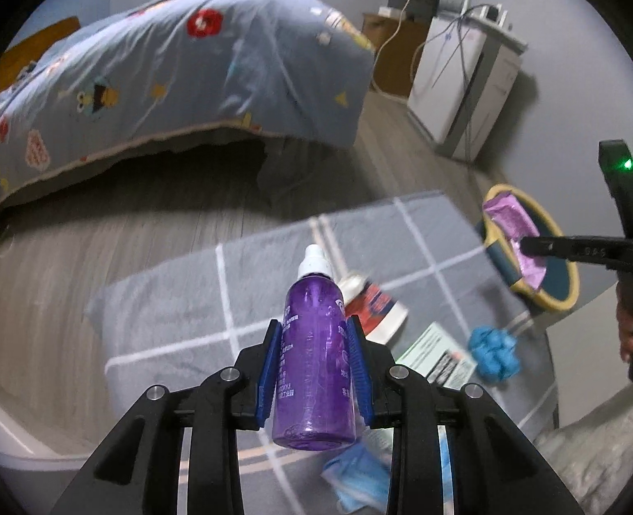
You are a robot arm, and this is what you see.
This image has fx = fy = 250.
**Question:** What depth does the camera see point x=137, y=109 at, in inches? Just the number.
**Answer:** 15.2

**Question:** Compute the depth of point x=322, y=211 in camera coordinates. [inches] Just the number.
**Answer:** 24.9

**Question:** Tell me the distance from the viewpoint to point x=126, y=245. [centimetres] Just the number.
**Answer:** 51.6

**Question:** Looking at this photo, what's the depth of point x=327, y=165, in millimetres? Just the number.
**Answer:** 741

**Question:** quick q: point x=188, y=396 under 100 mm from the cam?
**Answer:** yes

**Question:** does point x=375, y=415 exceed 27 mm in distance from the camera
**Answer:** yes

